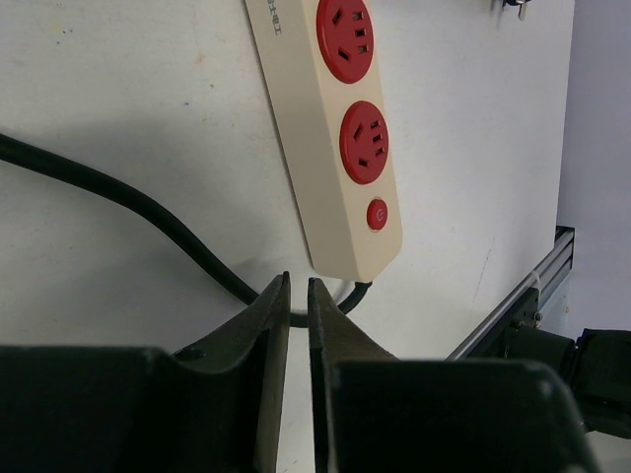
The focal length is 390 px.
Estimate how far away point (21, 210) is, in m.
0.12
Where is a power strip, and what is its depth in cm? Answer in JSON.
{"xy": [314, 43], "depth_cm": 14.5}
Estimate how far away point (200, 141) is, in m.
0.15
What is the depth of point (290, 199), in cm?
18.9
